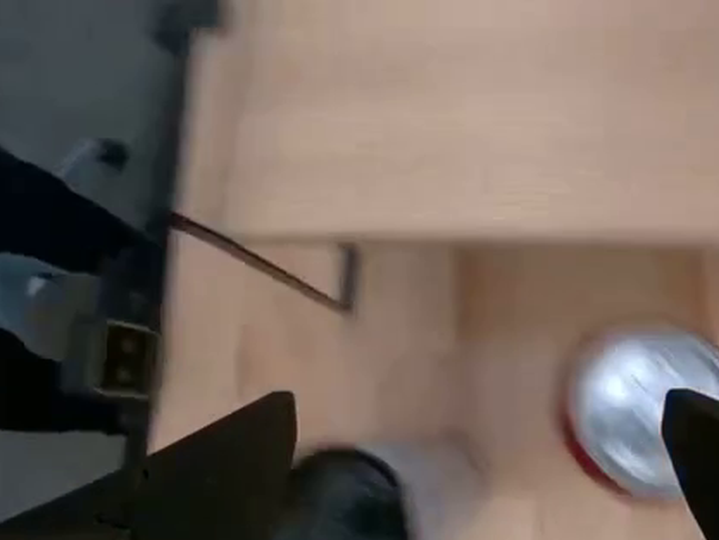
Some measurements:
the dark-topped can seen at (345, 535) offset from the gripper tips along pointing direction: 4 centimeters.
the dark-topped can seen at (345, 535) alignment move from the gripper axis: Left 4 centimeters and down 7 centimeters.
